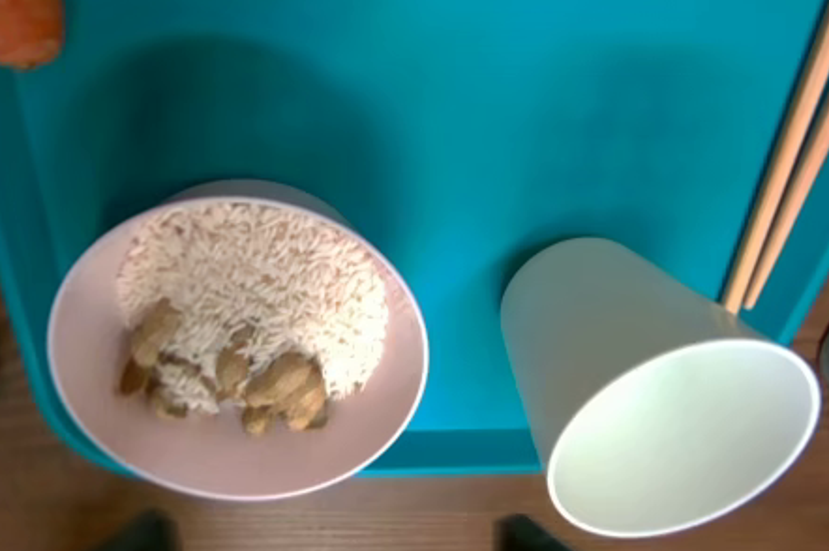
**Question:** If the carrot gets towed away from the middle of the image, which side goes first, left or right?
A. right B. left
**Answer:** B

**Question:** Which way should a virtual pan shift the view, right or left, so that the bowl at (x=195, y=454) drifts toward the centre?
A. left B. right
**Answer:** A

